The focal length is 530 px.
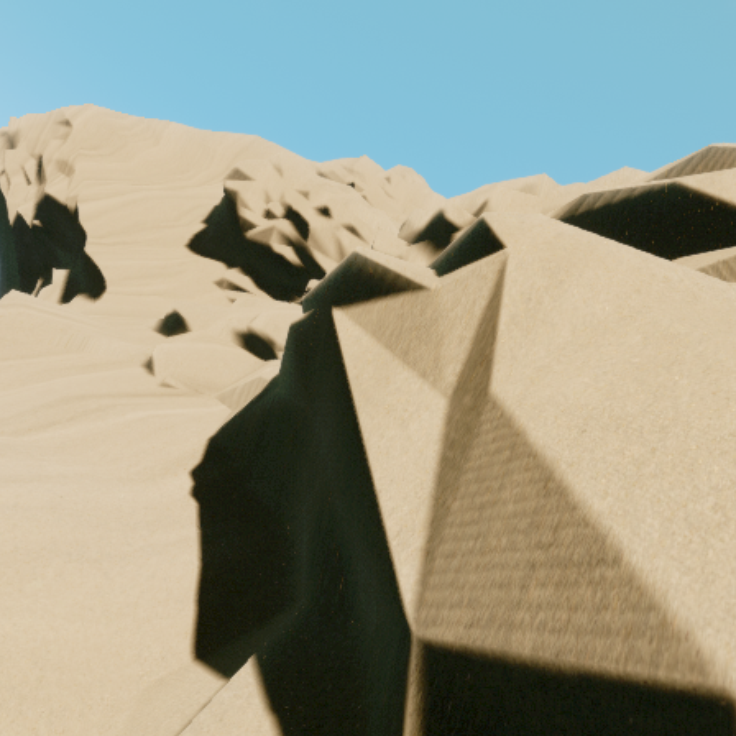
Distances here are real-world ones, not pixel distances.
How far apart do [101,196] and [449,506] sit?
57.1ft

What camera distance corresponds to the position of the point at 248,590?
260 cm

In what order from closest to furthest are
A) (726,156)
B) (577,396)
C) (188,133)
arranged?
(577,396) < (726,156) < (188,133)

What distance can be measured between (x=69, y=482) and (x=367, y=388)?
2132mm

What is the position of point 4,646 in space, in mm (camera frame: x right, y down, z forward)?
(-1383, 1056, 1787)

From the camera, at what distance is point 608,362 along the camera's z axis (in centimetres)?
160

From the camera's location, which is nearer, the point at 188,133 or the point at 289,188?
the point at 289,188

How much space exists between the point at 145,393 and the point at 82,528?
8.52ft

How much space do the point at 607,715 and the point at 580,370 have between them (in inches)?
37.9

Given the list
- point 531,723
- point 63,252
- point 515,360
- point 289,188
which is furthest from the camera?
point 63,252

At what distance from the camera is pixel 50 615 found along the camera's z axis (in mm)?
2022

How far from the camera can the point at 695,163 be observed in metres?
5.41

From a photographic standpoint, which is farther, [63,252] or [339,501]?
[63,252]

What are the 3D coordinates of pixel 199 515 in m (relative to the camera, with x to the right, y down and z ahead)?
(-1.04, 0.91, 3.09)

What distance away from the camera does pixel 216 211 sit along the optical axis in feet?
49.7

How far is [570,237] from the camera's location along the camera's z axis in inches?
98.4

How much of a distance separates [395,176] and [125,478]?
19774 mm

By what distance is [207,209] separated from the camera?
51.2ft

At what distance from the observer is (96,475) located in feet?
10.7

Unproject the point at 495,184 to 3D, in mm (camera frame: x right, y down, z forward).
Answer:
(1681, -2454, 7589)

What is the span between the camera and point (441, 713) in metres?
1.10

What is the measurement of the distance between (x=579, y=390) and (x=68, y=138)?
75.8ft

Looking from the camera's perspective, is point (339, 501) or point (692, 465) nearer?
point (692, 465)
